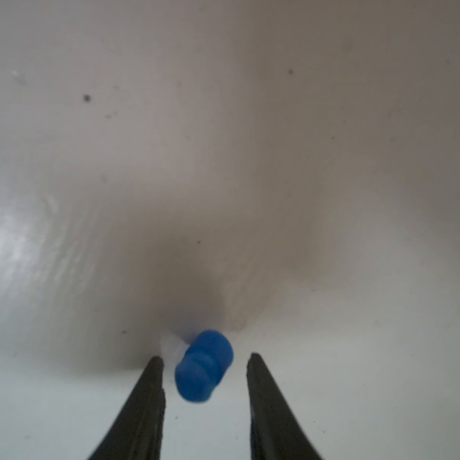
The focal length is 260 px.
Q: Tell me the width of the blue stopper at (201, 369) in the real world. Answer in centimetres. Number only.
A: 1.5
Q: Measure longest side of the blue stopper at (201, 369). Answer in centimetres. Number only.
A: 2.7
